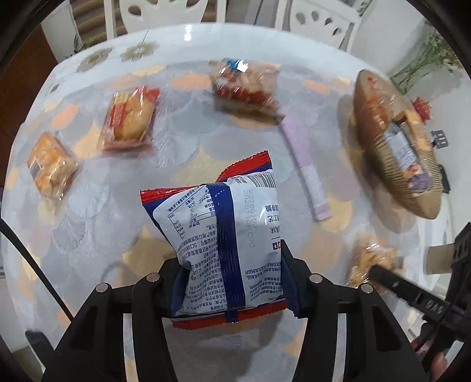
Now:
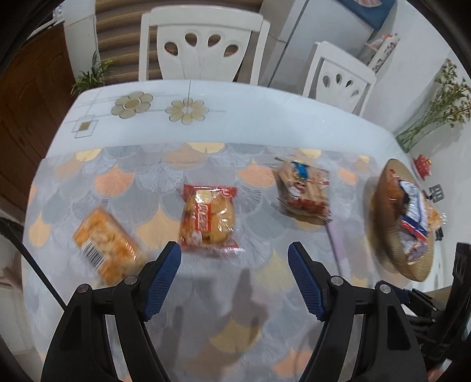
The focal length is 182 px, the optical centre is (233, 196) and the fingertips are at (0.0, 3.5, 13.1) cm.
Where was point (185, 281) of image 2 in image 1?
[103, 185]
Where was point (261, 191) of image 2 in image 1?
[193, 92]
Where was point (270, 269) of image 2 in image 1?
[194, 166]
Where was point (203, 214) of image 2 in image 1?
[118, 111]
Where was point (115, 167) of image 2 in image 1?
[69, 104]
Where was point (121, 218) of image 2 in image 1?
[65, 141]
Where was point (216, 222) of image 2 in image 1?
[129, 117]
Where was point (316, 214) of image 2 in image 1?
[255, 106]
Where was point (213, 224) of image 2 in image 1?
[126, 119]
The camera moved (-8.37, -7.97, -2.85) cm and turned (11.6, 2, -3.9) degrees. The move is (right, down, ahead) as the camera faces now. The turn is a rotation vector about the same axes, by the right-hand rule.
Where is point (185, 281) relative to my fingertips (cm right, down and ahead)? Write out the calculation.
Match in image 1: (103, 185)
Lens distortion: too large to triangulate
Estimated depth ≈ 17.1 cm
Right of the camera ≈ -5.0 cm
Down from the camera ≈ 8.8 cm
Offset = (right, down, depth) − fingertips = (-5.0, 8.8, 17.1) − (0.0, 3.5, 13.1) = (-5.0, 5.3, 4.0) cm
Is that point where the fingertips would close? no
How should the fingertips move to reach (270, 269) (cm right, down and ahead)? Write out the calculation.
Match in image 1: (194, 166)
Lens distortion: small
With the camera's turn undone = (194, 166) rotated by (-11.6, -2, 3.9) degrees = (189, 200)
Parallax in x = 189 − 270 = -81 px
Pixels from centre = 189 − 233 = -44 px
Depth = (focal length × move right − pixels from centre × move ahead) ÷ parallax = (182 × (-8.37) − (-44) × (-2.85)) ÷ (-81) = (-1523.34 − 125.4) ÷ (-81) = -1648.74 ÷ (-81) = 20.4 cm
Right of the camera ≈ 4.4 cm
Down from the camera ≈ 8.9 cm
Offset = (right, down, depth) − fingertips = (4.4, 8.9, 20.4) − (0.0, 3.5, 13.1) = (4.4, 5.4, 7.3) cm
Is that point where the fingertips would close? no
